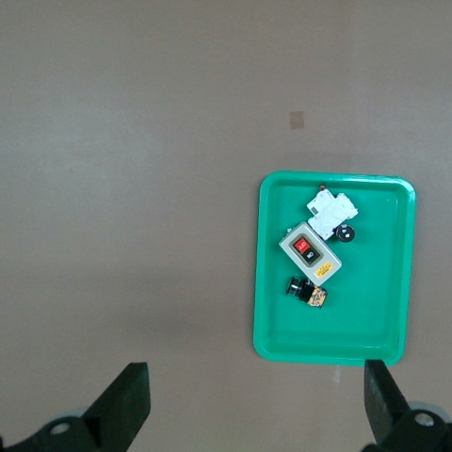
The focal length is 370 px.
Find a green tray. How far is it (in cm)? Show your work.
Position in the image: (359, 325)
Endpoints: (329, 364), (338, 175)
Size in pixels = √((338 − 329)² + (364 − 175)²) = 189 px
Actual size ≈ 32.7 cm
Distance from the camera = focal length × actual size / size in pixels = 370 × 32.7 / 189 = 64.0 cm
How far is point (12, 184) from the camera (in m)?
0.65
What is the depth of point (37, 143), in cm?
64.3
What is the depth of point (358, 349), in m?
0.65
